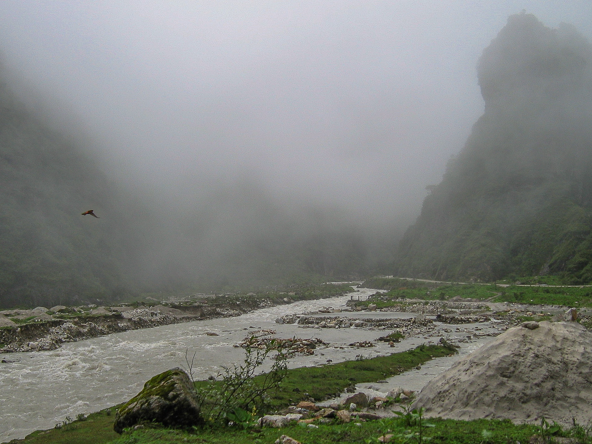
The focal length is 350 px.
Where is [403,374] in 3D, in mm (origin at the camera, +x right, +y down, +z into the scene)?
(6915, 9864, 22440)

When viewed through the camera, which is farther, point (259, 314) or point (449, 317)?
point (259, 314)

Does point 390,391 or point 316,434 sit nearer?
point 316,434

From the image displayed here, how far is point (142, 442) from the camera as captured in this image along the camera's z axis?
25.8 feet

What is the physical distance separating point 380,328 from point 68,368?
3488 centimetres

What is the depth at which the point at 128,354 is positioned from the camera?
103 feet

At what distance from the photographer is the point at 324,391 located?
18.3m

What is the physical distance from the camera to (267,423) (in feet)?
36.1

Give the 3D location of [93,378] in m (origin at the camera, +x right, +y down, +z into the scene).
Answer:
(-13.81, 10.67, 24.05)

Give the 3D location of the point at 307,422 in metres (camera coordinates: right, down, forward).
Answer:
(0.37, 6.37, 11.08)

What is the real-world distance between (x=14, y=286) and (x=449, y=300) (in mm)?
94624

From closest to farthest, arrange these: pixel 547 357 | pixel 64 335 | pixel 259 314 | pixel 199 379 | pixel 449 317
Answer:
pixel 547 357, pixel 199 379, pixel 64 335, pixel 449 317, pixel 259 314

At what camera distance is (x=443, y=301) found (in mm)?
78019

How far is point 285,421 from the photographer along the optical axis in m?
11.0

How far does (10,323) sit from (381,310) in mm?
62016

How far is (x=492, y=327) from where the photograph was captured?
4327cm

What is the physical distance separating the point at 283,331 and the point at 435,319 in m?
24.5

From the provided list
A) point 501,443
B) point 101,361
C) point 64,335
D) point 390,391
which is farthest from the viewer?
point 64,335

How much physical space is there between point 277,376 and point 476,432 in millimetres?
7453

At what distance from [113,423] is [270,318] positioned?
163 feet

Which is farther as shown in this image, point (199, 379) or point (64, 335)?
point (64, 335)

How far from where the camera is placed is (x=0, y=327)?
118 ft

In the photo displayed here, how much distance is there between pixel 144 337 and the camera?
137 ft
